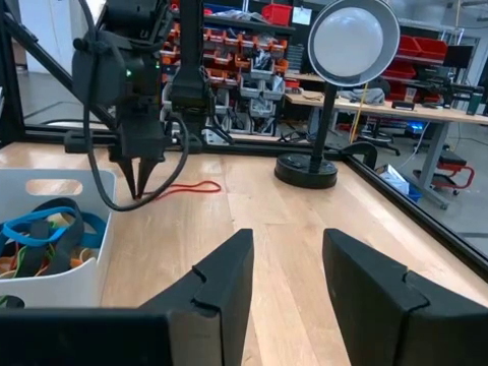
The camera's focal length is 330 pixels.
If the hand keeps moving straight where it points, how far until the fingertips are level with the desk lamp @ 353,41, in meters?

The remaining forward travel before the fingers are even with the desk lamp @ 353,41 is 0.404 meters.

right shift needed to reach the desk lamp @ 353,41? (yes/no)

yes

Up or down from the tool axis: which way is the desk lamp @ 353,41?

In gripper coordinates, the vertical direction toward the desk lamp @ 353,41 is up.

